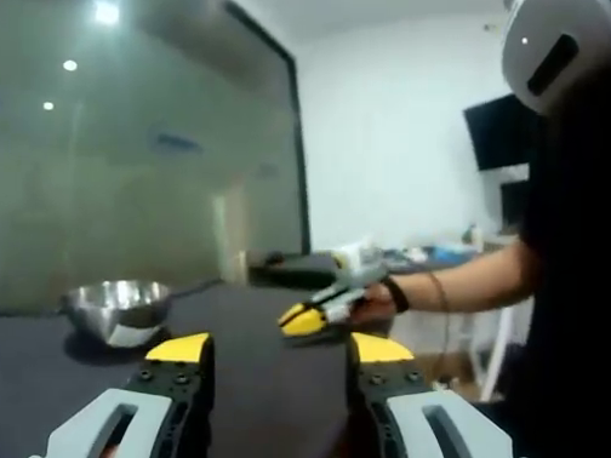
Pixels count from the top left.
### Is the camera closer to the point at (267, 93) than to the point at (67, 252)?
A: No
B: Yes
A

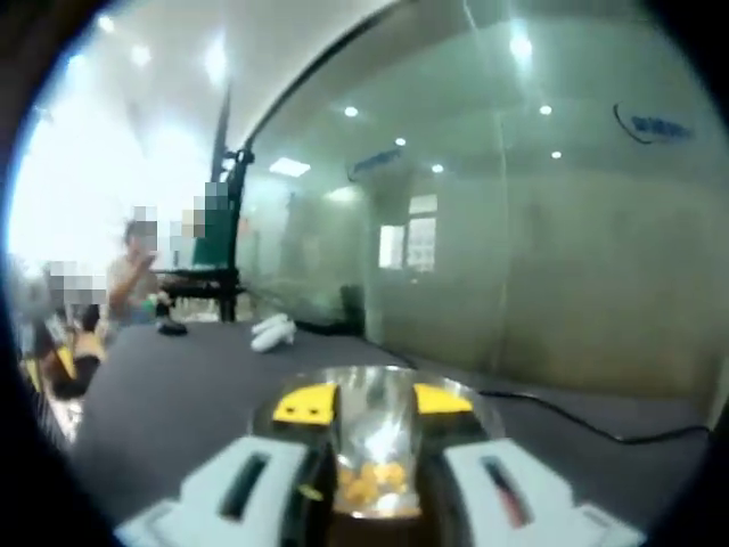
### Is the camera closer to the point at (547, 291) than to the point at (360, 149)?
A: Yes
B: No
A

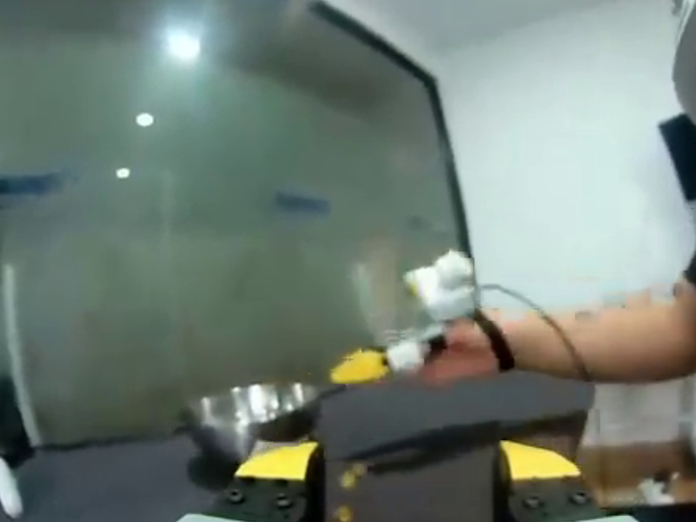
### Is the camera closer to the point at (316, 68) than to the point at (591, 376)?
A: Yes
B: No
B

